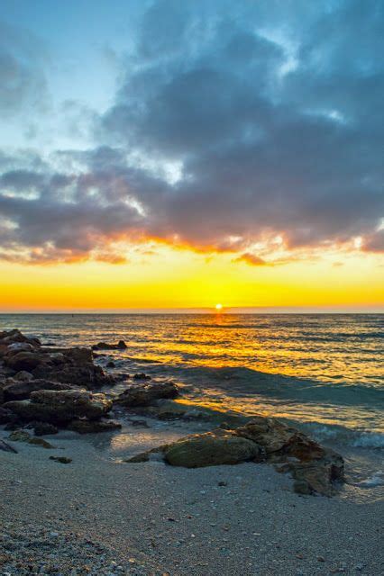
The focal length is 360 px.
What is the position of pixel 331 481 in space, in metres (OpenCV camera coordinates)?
(3.22, 4.46, 8.38)

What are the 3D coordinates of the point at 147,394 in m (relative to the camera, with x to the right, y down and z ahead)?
(-2.10, 5.03, 17.08)

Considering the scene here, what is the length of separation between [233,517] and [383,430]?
8.56m

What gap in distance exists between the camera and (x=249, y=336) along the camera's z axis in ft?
200

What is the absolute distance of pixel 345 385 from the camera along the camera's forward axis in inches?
782

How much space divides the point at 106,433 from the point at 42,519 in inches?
299

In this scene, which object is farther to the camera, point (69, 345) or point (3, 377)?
point (69, 345)

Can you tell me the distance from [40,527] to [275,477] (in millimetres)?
5534

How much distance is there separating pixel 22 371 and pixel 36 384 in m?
6.01

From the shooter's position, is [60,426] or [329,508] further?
[60,426]

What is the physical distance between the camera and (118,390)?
20953 millimetres

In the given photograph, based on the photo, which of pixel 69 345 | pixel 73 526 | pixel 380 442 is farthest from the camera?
pixel 69 345

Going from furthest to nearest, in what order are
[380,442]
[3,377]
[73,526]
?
[3,377]
[380,442]
[73,526]

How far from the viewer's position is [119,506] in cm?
649

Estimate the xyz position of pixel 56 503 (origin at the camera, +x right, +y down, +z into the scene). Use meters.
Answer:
(-2.24, 3.56, 5.99)

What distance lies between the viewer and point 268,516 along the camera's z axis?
261 inches

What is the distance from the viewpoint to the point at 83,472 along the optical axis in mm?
8258

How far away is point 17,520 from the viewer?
4.95 m

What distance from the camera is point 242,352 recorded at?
1496 inches

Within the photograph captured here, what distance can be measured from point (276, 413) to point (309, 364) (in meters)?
14.2

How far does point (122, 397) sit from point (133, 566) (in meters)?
13.4

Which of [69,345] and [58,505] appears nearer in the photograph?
[58,505]

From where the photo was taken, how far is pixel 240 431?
34.8ft
